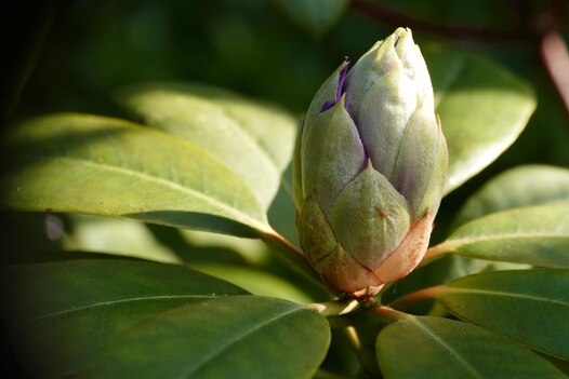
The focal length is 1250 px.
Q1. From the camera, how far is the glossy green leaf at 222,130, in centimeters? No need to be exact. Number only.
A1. 24

